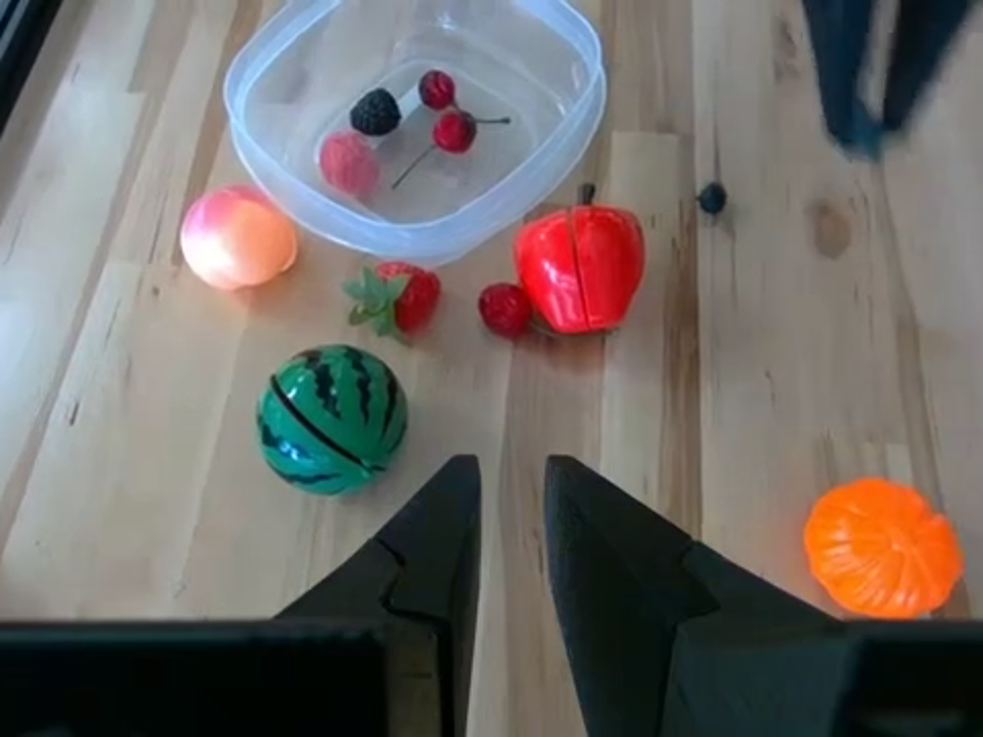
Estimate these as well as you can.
Operator: If the strawberry at [398, 301] were pushed straight away from the peach ball at [240, 238], which way would it move from the camera's view, right or left?
(A) left
(B) right
Robot: (B) right
Operator: A crop window is centered on the peach ball at [240, 238]. To re-center it on the strawberry at [398, 301], which way should it slide, right or left?
(A) right
(B) left
Robot: (A) right
Operator: To set a sponge in the same half of the image as the striped green ball at [332, 418], should the robot put it in the left or right half?
(A) right
(B) left
Robot: (B) left
Operator: Someone who gets it right says the striped green ball at [332, 418] is on which side of the gripper in the camera view, right or left?
(A) right
(B) left
Robot: (B) left
